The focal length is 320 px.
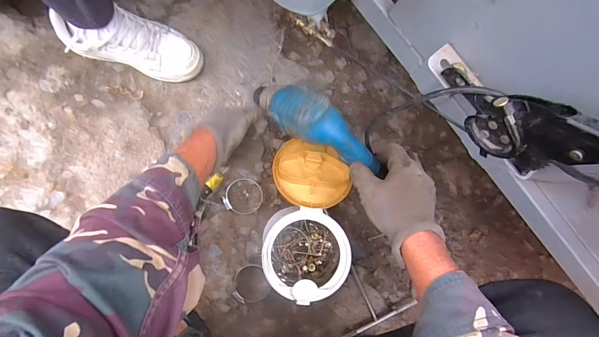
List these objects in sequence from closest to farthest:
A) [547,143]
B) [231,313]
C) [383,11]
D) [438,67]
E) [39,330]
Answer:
[39,330] → [547,143] → [438,67] → [383,11] → [231,313]

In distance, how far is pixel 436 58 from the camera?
0.340 meters

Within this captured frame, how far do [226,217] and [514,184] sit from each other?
468mm

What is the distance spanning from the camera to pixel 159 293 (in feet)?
1.001

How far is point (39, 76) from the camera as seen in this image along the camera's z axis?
0.582 metres

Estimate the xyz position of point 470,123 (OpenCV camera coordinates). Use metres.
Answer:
(0.177, -0.047, 0.335)

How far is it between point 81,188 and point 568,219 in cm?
76.0

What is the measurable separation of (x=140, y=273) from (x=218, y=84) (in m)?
0.420

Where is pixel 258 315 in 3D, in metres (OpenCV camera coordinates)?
(-0.078, 0.278, 0.612)

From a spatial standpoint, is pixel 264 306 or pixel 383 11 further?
pixel 264 306

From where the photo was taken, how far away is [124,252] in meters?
0.285

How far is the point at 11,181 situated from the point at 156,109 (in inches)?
10.94

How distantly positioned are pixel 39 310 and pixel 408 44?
43.7 cm

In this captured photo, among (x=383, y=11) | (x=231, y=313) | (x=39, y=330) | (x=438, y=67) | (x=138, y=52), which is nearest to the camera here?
(x=39, y=330)

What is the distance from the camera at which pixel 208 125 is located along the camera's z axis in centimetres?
41.6

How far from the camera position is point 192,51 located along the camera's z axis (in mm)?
573

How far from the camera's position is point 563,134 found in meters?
0.259

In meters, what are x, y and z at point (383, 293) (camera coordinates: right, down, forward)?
(0.167, 0.249, 0.643)

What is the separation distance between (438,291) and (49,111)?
2.243 feet

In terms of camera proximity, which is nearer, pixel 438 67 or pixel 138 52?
pixel 438 67

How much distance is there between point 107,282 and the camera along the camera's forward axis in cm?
26.3

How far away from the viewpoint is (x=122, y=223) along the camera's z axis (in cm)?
29.1
